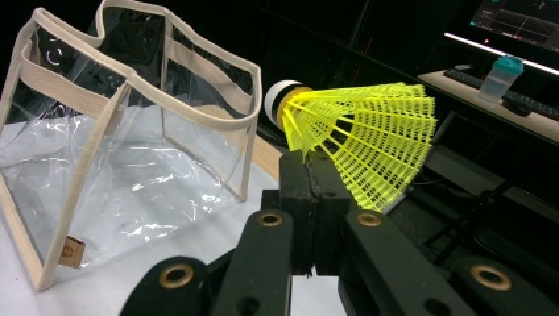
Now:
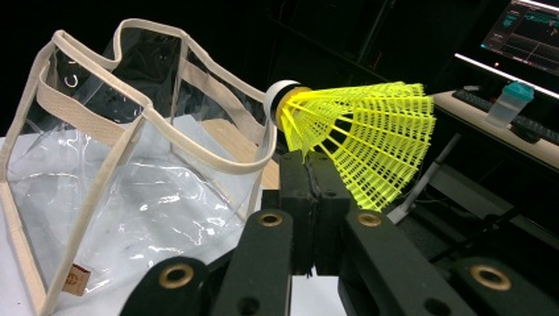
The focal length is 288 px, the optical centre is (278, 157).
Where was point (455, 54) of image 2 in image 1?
[445, 33]
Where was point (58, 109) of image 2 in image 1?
[43, 86]
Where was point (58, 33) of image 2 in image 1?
[38, 10]
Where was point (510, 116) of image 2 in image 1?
[501, 91]
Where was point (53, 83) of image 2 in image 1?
[36, 61]
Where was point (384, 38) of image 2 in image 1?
[374, 22]
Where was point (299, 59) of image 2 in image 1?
[290, 47]
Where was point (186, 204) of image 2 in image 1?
[180, 183]
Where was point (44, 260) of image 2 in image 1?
[39, 238]
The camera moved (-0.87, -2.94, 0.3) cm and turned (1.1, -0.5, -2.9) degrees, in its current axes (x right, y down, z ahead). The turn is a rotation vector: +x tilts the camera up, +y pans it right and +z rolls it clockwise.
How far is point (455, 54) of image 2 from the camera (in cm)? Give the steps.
In image 1: (445, 33)
Lens distortion: small
Corrected for the turn = (445, 33) rotated by (-1.1, 0.5, 2.9) degrees = (453, 47)
Disparity in y = 47 − 54 = -7 px, too small to triangulate
Depth by eye ≈ 124.8 cm
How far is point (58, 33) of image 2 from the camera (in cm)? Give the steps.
In image 1: (38, 10)
Lens distortion: small
Corrected for the turn = (38, 10) rotated by (-1.1, 0.5, 2.9) degrees = (52, 6)
Disparity in y = 6 − 33 = -27 px
Pixels from centre = 6 − 157 = -151 px
Depth = (focal length × move down − pixels from centre × move ahead) / disparity = (288 × (-2.94) − (-151) × 0.3) / (-27) = (-846.72 − (-45.3)) / (-27) = -801.42 / (-27) = 29.7 cm
